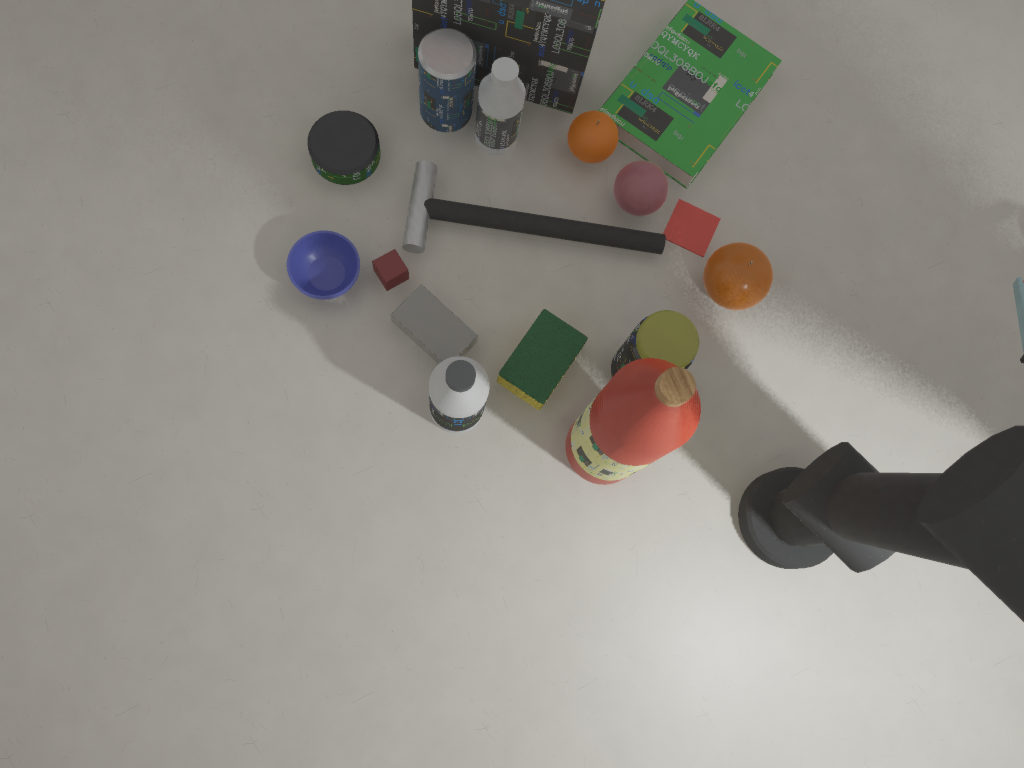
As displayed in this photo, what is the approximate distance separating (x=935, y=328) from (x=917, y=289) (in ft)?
0.178

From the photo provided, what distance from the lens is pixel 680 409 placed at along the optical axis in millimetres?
705

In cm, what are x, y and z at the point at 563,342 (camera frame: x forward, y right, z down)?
(96.4, 5.9, -4.8)

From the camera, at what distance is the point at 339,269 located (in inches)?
39.31

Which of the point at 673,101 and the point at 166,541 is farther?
the point at 673,101

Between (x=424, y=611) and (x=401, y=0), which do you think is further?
(x=401, y=0)

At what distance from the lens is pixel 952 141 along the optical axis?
44.21 inches

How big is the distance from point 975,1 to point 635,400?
0.902m

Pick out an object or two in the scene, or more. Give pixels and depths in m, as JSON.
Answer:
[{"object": "hammer", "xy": [510, 220], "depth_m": 1.011}, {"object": "bottle", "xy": [458, 394], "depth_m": 0.845}]

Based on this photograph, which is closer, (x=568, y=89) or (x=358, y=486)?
(x=358, y=486)

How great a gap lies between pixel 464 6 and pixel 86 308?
0.549 m

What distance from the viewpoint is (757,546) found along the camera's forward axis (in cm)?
93.9

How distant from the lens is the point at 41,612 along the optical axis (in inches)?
34.81

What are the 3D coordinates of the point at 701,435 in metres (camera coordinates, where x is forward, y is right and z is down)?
(0.995, 0.224, 0.061)

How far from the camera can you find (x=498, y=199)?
3.421 feet

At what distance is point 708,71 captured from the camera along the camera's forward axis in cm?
107.8

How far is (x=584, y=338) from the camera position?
96.8cm

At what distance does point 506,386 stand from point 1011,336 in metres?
0.646
